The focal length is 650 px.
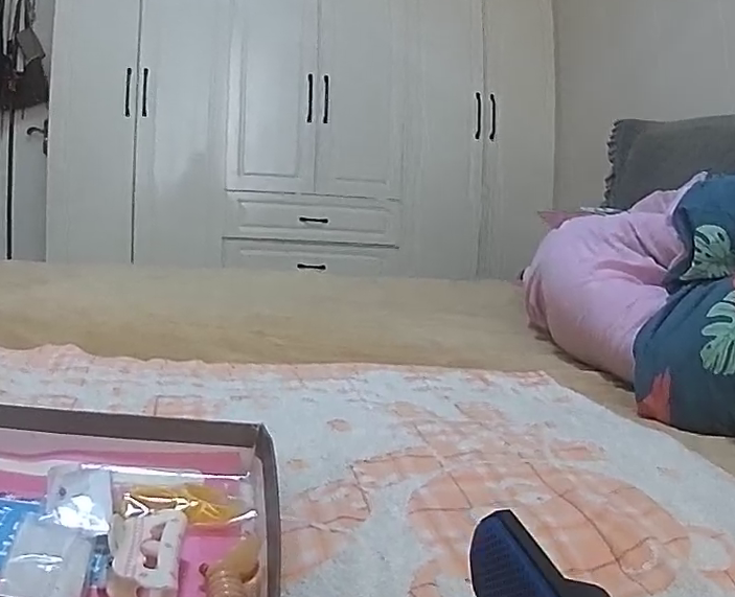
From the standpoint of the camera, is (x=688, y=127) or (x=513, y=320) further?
(x=688, y=127)

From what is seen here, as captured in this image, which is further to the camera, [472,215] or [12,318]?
[472,215]

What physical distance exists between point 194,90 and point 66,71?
59.1 centimetres

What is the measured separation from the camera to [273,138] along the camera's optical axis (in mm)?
2755

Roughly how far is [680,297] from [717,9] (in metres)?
1.665

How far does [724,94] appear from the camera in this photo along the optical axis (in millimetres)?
1834

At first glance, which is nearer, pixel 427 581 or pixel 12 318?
pixel 427 581

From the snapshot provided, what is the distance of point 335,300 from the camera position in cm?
133.2

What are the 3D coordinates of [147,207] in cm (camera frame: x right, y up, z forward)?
(-94.6, 40.7, 267.3)

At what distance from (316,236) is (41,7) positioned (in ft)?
6.381

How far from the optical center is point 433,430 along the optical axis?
54.5 centimetres

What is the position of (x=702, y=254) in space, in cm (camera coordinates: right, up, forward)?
(42.9, 5.9, 73.3)

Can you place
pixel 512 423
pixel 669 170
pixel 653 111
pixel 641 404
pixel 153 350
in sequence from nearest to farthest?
pixel 512 423
pixel 641 404
pixel 153 350
pixel 669 170
pixel 653 111

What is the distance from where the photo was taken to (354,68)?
9.146 ft

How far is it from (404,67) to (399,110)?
0.675 ft

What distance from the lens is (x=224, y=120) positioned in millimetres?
2698

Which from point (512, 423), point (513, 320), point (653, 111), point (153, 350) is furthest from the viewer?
point (653, 111)

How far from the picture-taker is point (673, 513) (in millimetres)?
413

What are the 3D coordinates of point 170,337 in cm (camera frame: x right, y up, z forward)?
(-27.1, -5.3, 85.8)

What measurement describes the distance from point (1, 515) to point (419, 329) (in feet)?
2.788

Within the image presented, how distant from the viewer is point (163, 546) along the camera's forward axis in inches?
10.97

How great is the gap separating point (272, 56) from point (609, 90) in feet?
4.858

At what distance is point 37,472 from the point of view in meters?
0.383
